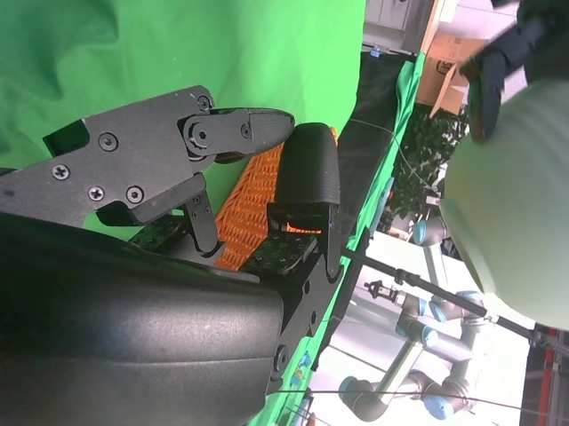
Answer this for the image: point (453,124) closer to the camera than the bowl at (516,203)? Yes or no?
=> No
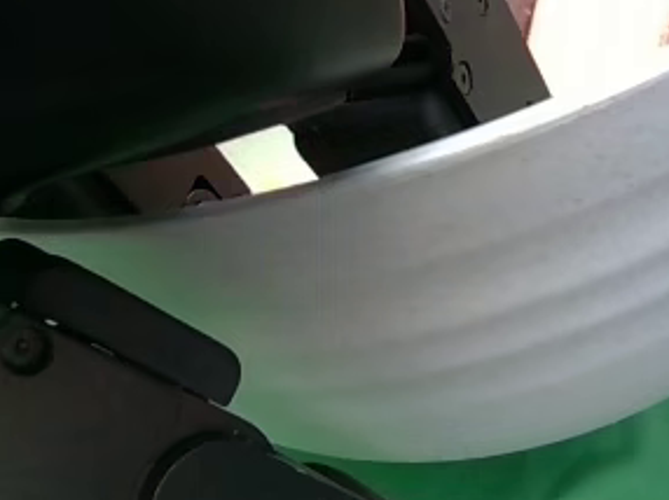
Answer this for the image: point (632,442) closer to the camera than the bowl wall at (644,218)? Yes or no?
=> No
